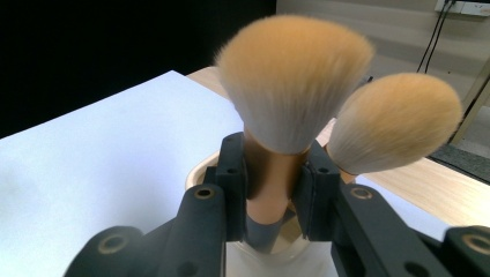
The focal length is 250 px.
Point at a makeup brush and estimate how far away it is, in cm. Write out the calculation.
Pixel: (399, 118)
Edge pixels: (374, 82), (409, 162)
Size in the image = √((409 − 374)² + (162 − 82)²) = 87 px
Actual size ≈ 3.7 cm
Distance from the camera = focal length × actual size / size in the image = 250 × 3.7 / 87 = 10.6 cm
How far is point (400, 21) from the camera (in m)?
1.08
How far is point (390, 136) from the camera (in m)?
0.10
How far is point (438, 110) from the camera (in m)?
0.10
